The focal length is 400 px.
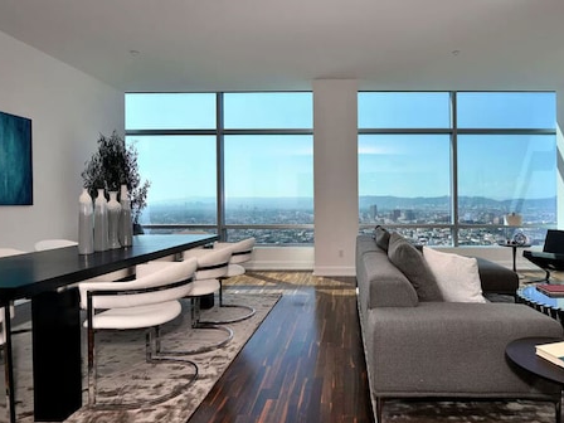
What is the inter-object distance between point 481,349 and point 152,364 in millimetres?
2234

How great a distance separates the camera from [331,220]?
622 cm

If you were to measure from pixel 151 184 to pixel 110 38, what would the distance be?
3004 mm

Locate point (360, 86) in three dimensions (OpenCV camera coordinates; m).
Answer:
(1.27, -2.00, 6.29)

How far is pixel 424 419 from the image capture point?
2.08 meters

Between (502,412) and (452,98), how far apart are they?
18.9ft

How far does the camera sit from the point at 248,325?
152 inches

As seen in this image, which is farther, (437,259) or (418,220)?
(418,220)

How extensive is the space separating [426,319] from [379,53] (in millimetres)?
3931

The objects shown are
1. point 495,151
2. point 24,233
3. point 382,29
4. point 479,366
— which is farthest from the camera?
point 495,151

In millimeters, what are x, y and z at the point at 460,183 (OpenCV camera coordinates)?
(3108, -492, 6701)

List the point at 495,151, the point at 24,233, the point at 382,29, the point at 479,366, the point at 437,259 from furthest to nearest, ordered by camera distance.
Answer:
the point at 495,151
the point at 24,233
the point at 382,29
the point at 437,259
the point at 479,366

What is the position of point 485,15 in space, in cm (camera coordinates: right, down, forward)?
(206, -198, 385)

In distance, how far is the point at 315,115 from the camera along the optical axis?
20.3 ft

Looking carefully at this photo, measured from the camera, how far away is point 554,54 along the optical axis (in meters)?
4.79

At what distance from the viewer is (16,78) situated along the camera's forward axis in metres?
4.99

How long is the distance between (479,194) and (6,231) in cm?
674

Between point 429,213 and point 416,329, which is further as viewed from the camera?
point 429,213

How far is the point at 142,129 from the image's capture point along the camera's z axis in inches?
292

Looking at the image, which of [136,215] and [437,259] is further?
[136,215]

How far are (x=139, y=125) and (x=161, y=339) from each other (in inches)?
193

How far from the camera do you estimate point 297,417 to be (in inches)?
86.7

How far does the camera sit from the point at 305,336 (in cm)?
350
